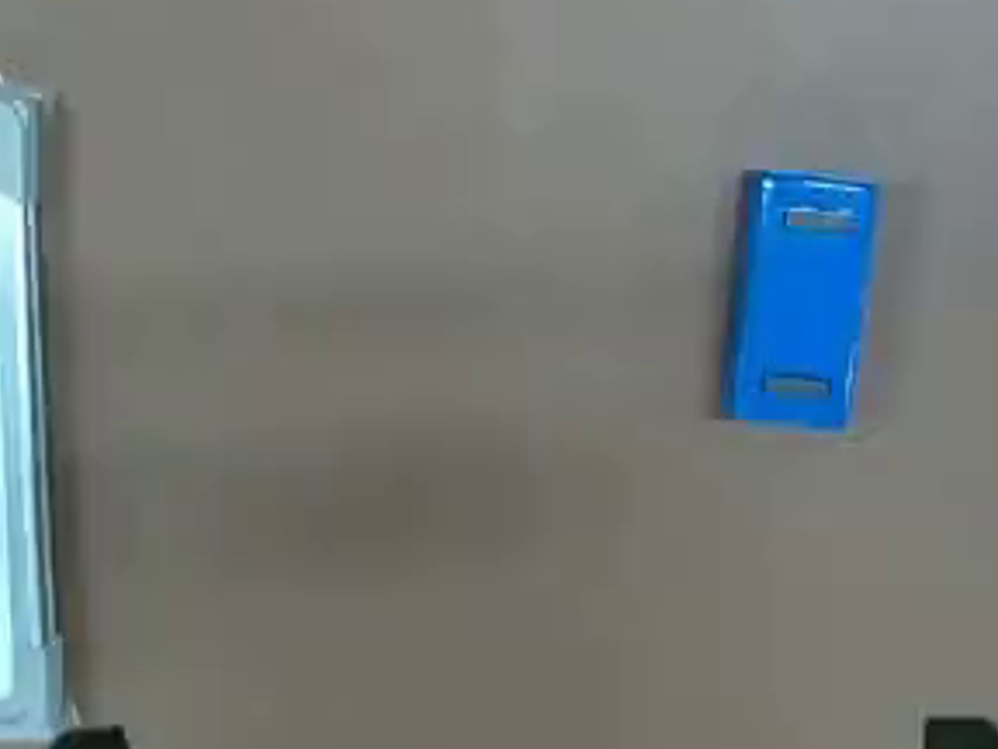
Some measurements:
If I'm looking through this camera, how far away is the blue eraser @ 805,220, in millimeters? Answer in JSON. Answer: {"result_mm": 568}
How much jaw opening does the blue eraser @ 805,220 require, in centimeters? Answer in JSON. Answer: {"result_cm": 5.6}
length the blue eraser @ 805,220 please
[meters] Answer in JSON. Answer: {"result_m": 0.108}
